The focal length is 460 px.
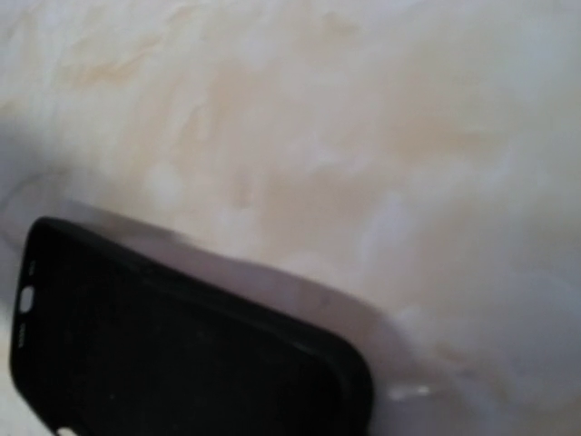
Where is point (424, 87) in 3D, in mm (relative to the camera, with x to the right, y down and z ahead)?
(32, -30, 102)

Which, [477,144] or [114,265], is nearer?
[477,144]

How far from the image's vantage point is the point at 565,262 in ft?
0.266

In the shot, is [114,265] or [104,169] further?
[104,169]

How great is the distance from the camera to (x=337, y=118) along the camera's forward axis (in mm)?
114

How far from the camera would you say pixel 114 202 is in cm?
16.2

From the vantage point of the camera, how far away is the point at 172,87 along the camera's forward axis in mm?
152

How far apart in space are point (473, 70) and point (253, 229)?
68 millimetres

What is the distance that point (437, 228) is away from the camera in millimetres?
96

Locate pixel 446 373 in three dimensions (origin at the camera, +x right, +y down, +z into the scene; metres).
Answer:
(0.033, 0.032, 0.091)

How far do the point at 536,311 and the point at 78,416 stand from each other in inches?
6.02

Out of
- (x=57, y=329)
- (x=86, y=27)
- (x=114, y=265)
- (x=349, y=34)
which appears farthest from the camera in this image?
(x=86, y=27)

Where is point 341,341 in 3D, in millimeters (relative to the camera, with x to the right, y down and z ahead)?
(13, 28, 104)

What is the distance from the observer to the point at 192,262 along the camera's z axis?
0.445 feet

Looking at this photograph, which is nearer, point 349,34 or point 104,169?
point 349,34

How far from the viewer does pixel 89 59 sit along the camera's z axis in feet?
0.616

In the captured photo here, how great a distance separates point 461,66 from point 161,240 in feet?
0.331

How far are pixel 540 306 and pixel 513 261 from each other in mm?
10

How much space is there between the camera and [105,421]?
0.144 metres

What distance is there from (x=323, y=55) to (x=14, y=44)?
0.226 m

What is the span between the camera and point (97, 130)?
0.574 ft

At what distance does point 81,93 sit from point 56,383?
0.396ft

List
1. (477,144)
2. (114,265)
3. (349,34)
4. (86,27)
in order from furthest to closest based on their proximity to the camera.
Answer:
1. (86,27)
2. (114,265)
3. (349,34)
4. (477,144)
